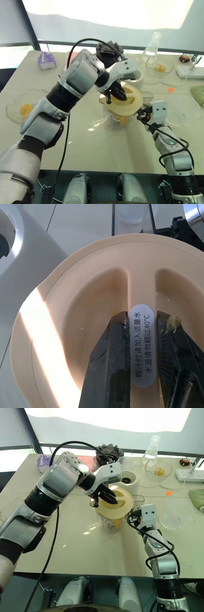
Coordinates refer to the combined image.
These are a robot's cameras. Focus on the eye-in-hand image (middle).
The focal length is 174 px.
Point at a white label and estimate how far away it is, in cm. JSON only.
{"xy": [142, 342], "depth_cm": 8.6}
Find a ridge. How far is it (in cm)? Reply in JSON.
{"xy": [140, 290], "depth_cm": 9.8}
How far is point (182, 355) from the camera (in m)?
0.064
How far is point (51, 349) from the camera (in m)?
0.091
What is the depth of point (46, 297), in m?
0.099
